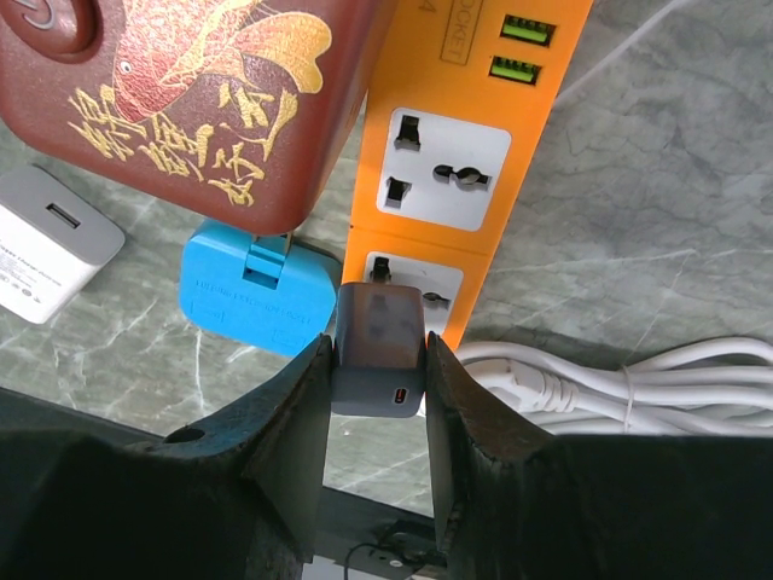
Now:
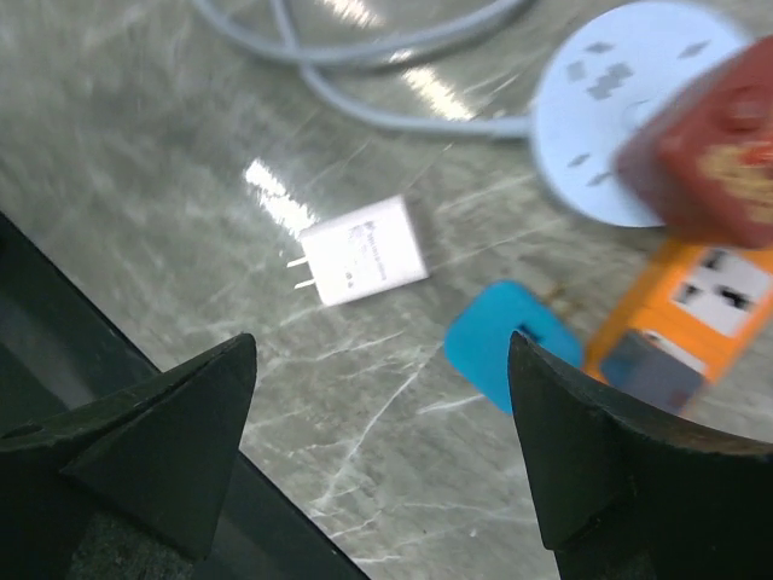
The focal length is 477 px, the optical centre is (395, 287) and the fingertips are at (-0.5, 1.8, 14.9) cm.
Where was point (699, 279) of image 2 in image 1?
[398, 169]
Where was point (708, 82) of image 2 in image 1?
out of view
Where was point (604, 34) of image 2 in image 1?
out of view
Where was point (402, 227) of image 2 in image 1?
[28, 231]
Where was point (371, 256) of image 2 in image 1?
[26, 267]
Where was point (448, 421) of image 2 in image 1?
[259, 360]
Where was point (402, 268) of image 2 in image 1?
[67, 269]
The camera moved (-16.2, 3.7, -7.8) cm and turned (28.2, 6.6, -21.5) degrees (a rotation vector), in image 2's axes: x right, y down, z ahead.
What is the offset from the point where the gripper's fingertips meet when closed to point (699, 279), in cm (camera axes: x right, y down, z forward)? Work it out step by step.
In image 1: (398, 169)
Lens distortion: small
Corrected for the turn = (398, 169) rotated by (-28.2, -6.6, 21.5) degrees = (342, 402)
Parallax in x = 342 - 699 = -357 px
Pixels from centre = 342 - 395 = -53 px
Depth = (focal length * move right - pixels from centre * move ahead) / parallax = (477 * (-16.2) - (-53) * (-7.8)) / (-357) = (-7727.4 - 413.4) / (-357) = -8140.8 / (-357) = 22.8 cm
Right of the camera: about 14.7 cm
Down from the camera: about -0.4 cm
From the fingertips = (right, down, depth) - fingertips = (14.7, -0.4, 22.8) - (-0.5, 1.8, 14.9) = (15.2, -2.2, 7.9) cm
Between the fingers? no
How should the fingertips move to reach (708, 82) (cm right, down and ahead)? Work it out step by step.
In image 1: out of view, so can't triangulate
Depth: about 16.7 cm
Right of the camera: about 11.1 cm
Down from the camera: about -7.3 cm
From the fingertips = (right, down, depth) - fingertips = (11.1, -7.3, 16.7) - (-0.5, 1.8, 14.9) = (11.6, -9.1, 1.8) cm
Between the fingers? no
